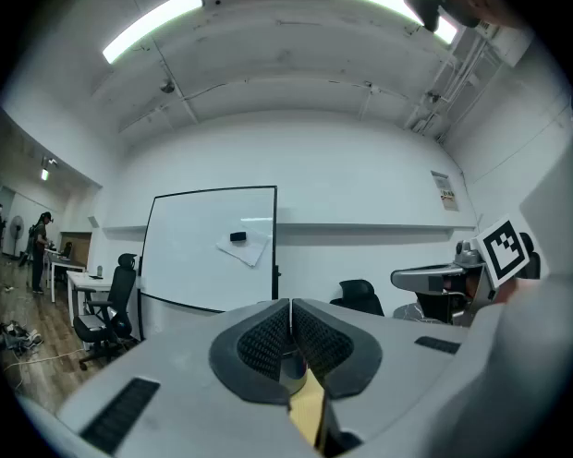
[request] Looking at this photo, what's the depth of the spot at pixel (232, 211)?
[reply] 94.8 cm
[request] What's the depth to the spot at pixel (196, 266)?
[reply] 85.2 cm
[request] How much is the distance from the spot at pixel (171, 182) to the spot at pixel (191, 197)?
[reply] 62.8 cm
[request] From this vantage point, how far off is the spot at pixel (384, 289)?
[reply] 104.2 cm
